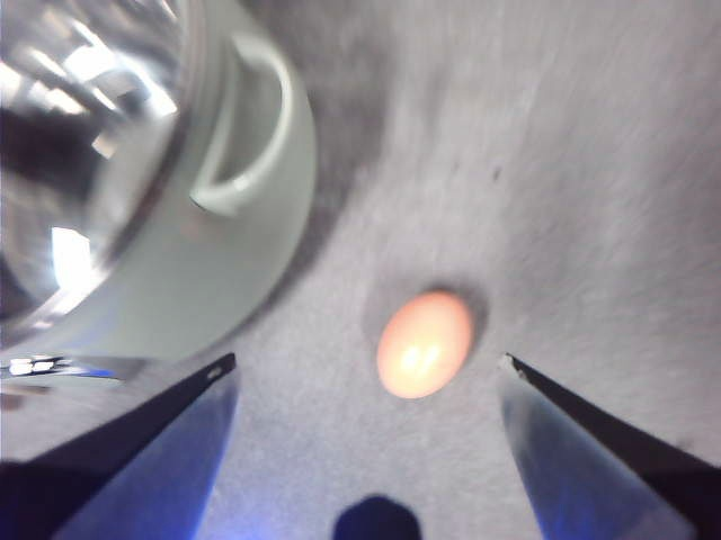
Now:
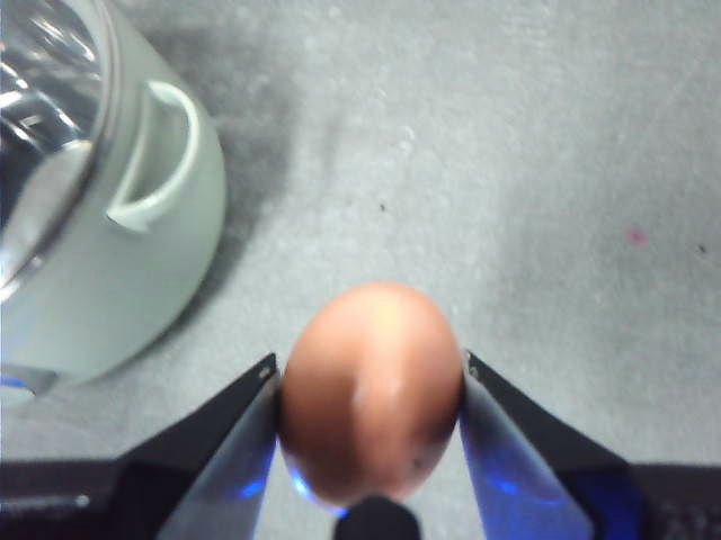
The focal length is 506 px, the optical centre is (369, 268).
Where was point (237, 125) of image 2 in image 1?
[327, 81]
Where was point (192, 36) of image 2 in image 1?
out of view
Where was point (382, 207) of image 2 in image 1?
[496, 174]
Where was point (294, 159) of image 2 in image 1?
[392, 119]
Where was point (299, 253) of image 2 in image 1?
[396, 229]
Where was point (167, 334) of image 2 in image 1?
[257, 313]
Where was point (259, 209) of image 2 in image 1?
[352, 177]
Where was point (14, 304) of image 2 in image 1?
[100, 297]
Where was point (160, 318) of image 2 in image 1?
[251, 301]
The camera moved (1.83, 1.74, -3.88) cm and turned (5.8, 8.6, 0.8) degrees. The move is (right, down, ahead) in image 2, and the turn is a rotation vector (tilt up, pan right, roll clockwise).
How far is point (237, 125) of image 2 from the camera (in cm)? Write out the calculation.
Match in image 1: (327, 81)
Lens distortion: small
Corrected for the turn = (327, 81) rotated by (-5.8, -8.6, -0.8) degrees = (249, 135)
Parallax in x = 249 - 237 = 12 px
Pixels from centre = 249 - 369 = -120 px
Depth = (focal length * move right - pixels from centre * move ahead) / parallax = (506 * 1.83 - (-120) * (-3.88)) / 12 = (925.98 - 465.6) / 12 = 460.38 / 12 = 38.4 cm
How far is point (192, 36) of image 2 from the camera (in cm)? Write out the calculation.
Match in image 1: out of view, so can't triangulate
Depth: about 41.5 cm
